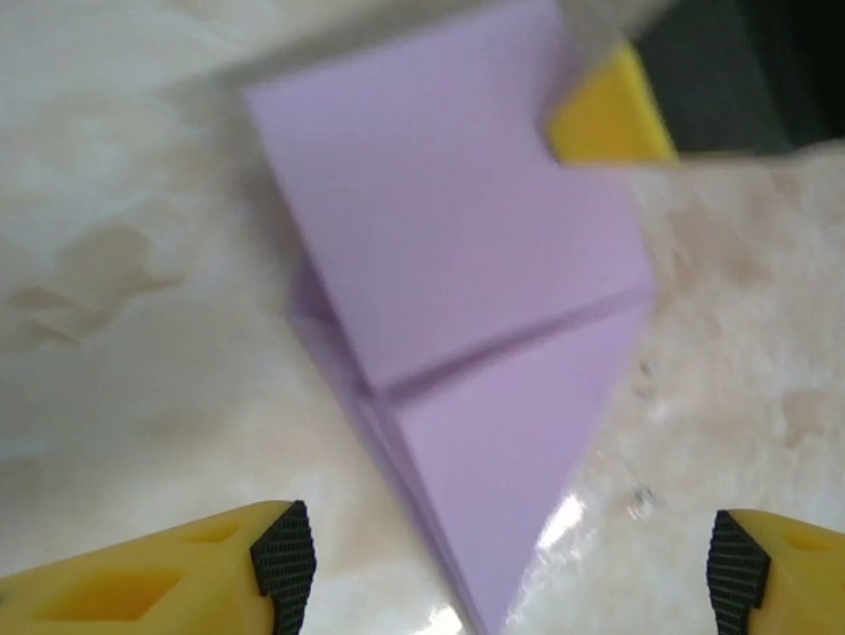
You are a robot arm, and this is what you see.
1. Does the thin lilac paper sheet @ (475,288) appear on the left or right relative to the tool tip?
left
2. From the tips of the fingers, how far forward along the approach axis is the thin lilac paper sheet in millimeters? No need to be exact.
114
